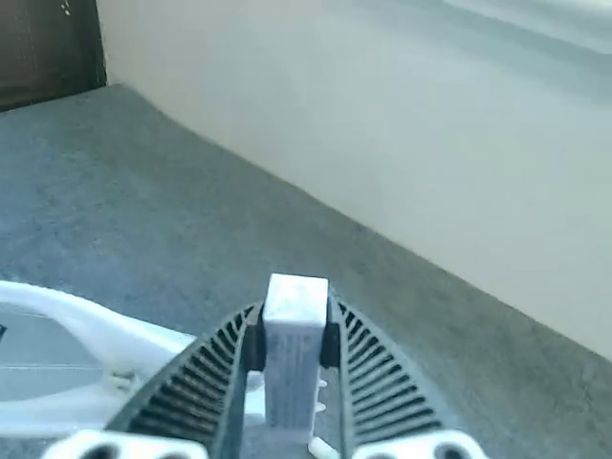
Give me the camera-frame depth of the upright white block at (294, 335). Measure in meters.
Around 0.123 m.
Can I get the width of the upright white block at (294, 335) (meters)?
Around 0.016 m.
